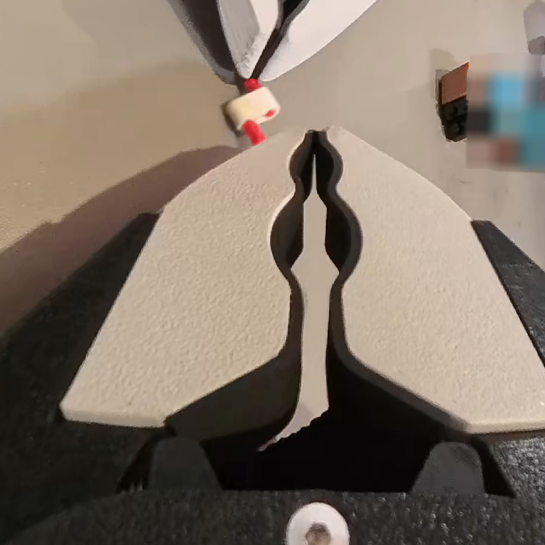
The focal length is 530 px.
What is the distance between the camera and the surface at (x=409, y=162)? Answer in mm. Roughly 210 mm from the viewpoint.
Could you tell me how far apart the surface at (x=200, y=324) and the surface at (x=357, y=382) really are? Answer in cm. It's about 2.3 cm.
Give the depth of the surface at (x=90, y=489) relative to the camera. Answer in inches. The depth is 2.5 in.
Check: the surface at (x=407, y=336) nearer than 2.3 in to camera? no
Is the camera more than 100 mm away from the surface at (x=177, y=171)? yes
